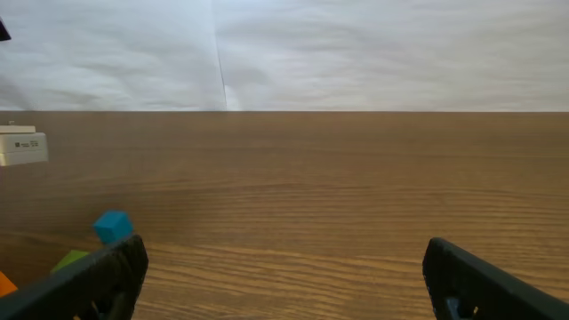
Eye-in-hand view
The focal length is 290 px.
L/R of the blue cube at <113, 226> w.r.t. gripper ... left
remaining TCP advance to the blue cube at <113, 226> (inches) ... 7.1
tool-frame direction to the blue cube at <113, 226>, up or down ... down
